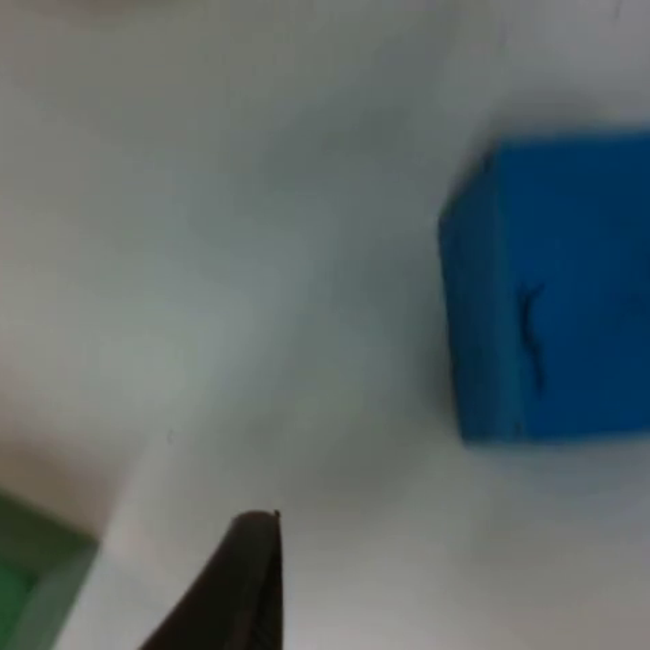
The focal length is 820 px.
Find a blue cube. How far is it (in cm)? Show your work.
Pixel: (595, 251)
Edge pixels: (591, 134), (610, 434)
Size in the image = √((610 - 591)² + (434 - 134)²) = 301 px
Physical size ≈ 5.1 cm
Distance = focal length × physical size / size in the image = 820 × 5.1 / 301 = 13.9 cm
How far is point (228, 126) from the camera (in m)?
0.191
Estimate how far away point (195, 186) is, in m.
0.189
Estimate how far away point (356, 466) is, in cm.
18.4
